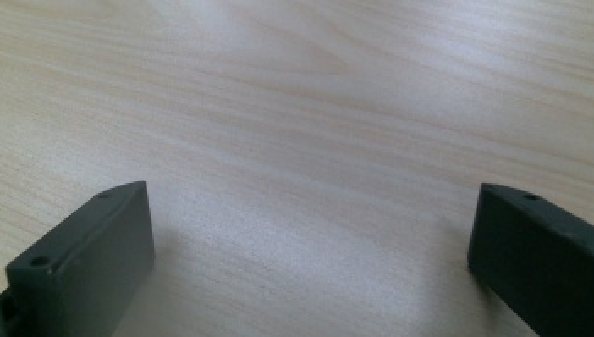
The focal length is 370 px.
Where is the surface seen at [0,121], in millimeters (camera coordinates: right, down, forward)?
(-98, -16, 116)

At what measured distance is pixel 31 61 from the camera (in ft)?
0.424

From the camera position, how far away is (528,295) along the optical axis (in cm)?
7.2

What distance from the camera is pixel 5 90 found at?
0.402 ft

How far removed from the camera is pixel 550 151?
12.0cm

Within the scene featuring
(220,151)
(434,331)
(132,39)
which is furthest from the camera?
(132,39)

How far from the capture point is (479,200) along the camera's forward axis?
0.275 feet

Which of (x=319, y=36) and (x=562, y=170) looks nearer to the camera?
(x=562, y=170)

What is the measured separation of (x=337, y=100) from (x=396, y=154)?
0.090 feet

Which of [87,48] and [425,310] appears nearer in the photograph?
[425,310]

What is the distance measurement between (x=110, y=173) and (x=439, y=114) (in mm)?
107

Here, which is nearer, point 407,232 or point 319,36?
point 407,232

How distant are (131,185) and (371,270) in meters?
0.064

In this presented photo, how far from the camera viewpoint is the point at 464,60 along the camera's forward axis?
13.8 cm

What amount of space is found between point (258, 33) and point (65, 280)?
11.3cm

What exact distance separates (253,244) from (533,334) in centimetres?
7.5

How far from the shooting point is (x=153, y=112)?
0.121 metres

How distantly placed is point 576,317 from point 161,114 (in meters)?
0.117

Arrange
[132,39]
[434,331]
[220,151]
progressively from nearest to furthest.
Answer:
[434,331], [220,151], [132,39]

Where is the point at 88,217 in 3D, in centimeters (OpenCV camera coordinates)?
(-3.8, 0.9, 6.6)

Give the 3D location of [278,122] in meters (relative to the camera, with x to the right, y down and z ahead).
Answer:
(-0.006, -0.015, 0.121)

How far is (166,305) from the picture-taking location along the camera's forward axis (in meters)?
0.092

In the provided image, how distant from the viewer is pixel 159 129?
0.118 meters
